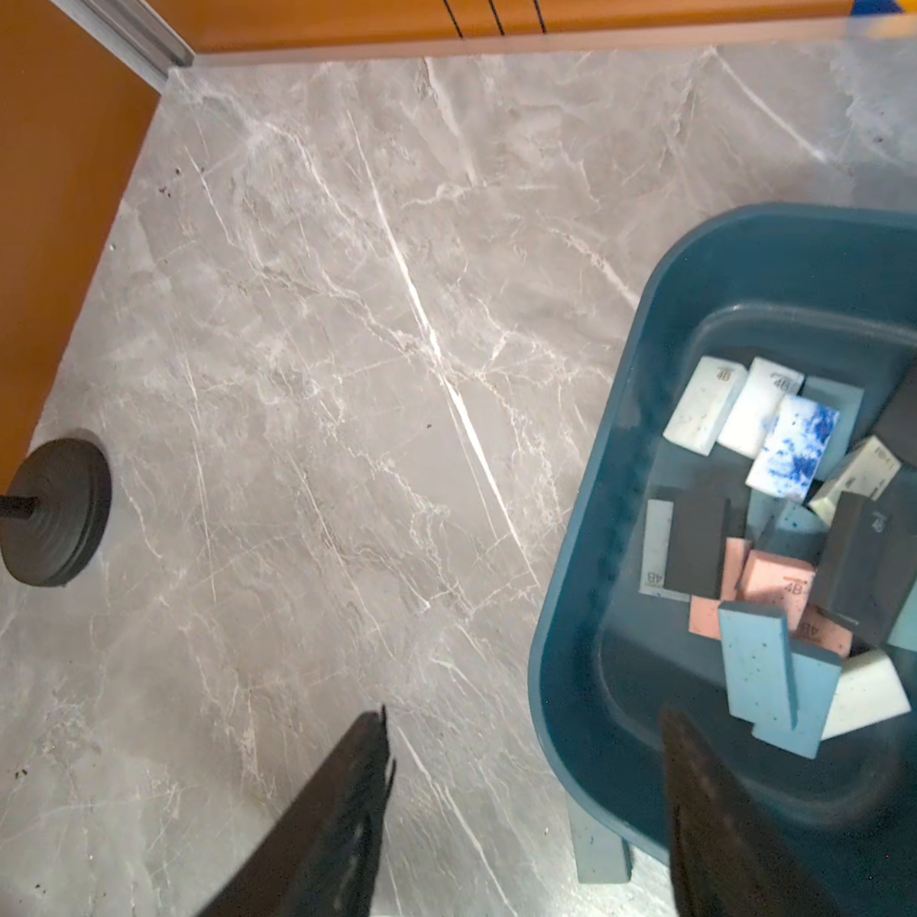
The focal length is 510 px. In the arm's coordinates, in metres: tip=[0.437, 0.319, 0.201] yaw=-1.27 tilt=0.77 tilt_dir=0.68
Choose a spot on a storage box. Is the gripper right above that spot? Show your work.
Storage box: pixel (839, 230)
Going straight down, the gripper lands at: (646, 641)
Error right in the picture ~ 0.093 m
Error up in the picture ~ 0.159 m
Picture right, in the arm's axes = (cos(yaw), sin(yaw)) = (cos(-1.27), sin(-1.27)) = (0.296, -0.955)
Picture up, in the arm's axes = (-sin(yaw), cos(yaw)) = (0.955, 0.296)
Move = error right * picture right + error up * picture up = 0.093 * (0.296, -0.955) + 0.159 * (0.955, 0.296) = (0.179, -0.042) m
New position = tip + move = (0.437, 0.319) + (0.179, -0.042) = (0.616, 0.277) m
Distance to move = sqrt(0.179**2 + (-0.042)**2) = 0.184 m
Lined up (within 0.02 m)? 0.184 >= 0.02, so no
